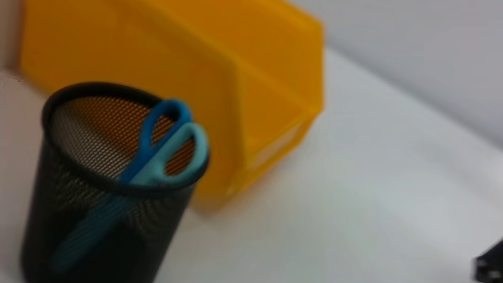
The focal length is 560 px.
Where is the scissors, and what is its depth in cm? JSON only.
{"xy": [101, 218], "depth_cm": 28.2}
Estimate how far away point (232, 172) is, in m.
0.418
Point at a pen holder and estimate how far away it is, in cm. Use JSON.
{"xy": [91, 121], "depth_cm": 33.1}
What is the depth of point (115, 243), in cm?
29.4
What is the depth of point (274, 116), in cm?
51.7
